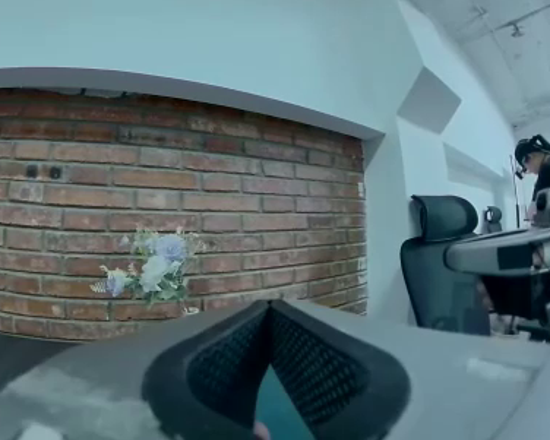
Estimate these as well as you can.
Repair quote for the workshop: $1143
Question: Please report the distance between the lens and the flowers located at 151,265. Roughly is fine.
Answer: 37 centimeters.

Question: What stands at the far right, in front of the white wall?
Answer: An office chair

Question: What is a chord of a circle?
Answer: A chord is a line segment whose two endpoints both lie on the circle.

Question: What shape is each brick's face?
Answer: Rectangular

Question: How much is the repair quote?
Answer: $1143

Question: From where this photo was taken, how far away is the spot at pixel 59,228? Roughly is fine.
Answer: 41 centimeters.

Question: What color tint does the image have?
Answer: A cool bluish-green tint

